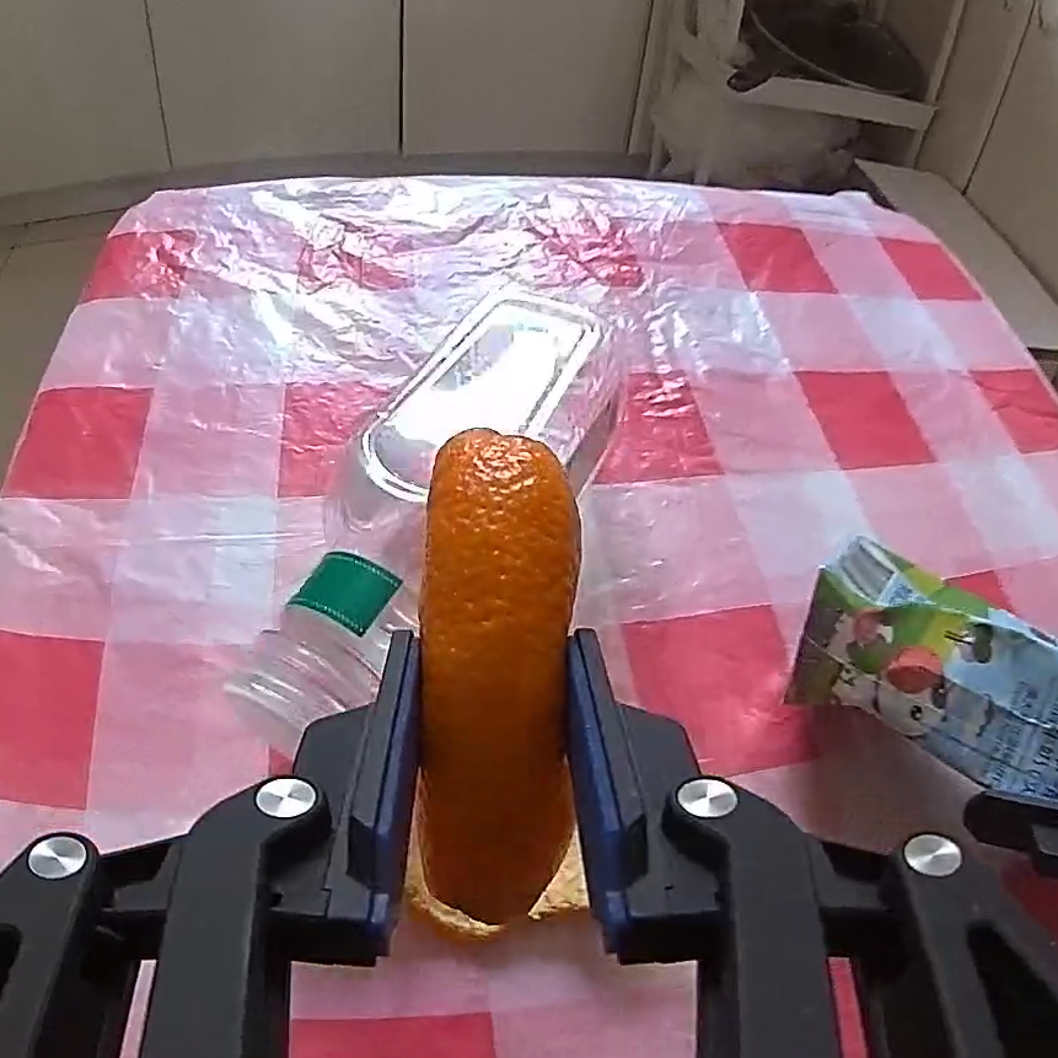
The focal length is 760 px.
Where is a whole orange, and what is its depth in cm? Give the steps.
Position in the image: (499, 581)
Opposite edges: (421, 675), (565, 678)
Size in the image = √((565 - 421)² + (678 - 675)²) = 144 px
Physical size ≈ 2.1 cm
Depth = focal length · physical size / size in the image = 760 · 2.1 / 144 = 11.1 cm
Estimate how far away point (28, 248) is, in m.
1.065
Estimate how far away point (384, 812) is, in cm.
7.6
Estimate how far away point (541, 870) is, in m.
0.108
